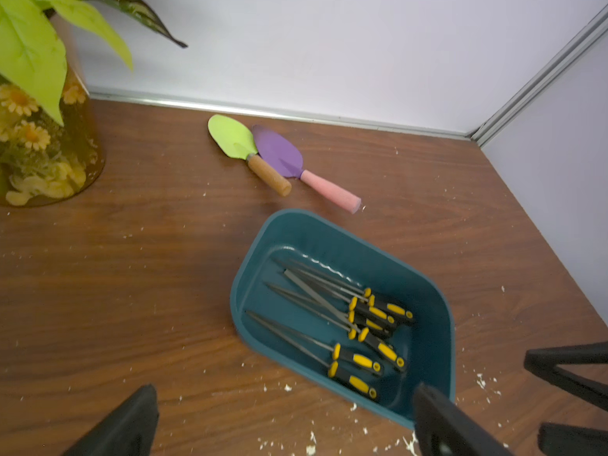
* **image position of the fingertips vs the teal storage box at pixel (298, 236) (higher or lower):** lower
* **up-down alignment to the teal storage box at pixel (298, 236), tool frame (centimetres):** down: 6.0
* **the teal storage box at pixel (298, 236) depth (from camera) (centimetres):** 34.2
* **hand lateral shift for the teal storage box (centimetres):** right: 2.2
